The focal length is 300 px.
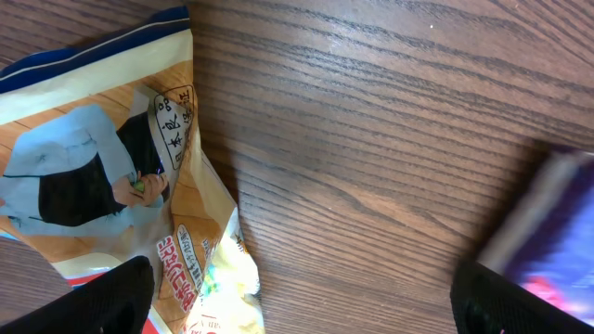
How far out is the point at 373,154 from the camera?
7.24 inches

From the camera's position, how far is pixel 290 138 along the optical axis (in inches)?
6.83

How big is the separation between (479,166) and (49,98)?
0.740ft

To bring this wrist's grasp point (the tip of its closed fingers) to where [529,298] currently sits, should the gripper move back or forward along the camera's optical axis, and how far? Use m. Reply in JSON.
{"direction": "back", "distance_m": 0.027}

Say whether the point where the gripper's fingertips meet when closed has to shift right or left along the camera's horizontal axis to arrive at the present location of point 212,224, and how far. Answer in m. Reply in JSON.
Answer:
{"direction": "left", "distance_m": 0.039}

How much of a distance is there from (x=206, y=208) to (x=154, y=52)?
2.74 inches

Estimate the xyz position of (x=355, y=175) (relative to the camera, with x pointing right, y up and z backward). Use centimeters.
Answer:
(3.6, -0.5, -18.8)

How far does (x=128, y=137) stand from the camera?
0.10 meters

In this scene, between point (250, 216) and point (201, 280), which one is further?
point (250, 216)

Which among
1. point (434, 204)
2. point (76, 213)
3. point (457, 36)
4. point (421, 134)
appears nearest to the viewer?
point (76, 213)

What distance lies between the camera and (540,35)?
167 mm

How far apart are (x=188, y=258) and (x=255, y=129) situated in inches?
3.02

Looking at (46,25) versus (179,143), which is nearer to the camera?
(179,143)

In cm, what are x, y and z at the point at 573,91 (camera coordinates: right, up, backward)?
(16.9, 4.7, -18.3)

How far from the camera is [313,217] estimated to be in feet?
0.65

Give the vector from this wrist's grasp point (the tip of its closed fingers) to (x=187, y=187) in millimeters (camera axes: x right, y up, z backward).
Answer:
(-44, 25, -28)

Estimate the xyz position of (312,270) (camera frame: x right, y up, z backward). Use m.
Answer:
(0.010, -0.073, -0.215)

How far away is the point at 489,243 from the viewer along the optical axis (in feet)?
0.74

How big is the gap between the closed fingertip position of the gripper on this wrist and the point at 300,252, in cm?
11.5

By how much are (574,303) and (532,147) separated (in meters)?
0.11

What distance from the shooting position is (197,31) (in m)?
0.15

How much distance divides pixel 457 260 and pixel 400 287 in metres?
0.05

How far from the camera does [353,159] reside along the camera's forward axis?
0.602 feet

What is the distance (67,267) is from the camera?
98 mm

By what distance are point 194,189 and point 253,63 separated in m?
0.07

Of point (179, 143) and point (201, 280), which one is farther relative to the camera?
point (201, 280)

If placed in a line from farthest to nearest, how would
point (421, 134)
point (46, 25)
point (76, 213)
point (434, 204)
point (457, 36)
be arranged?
point (434, 204), point (421, 134), point (457, 36), point (46, 25), point (76, 213)
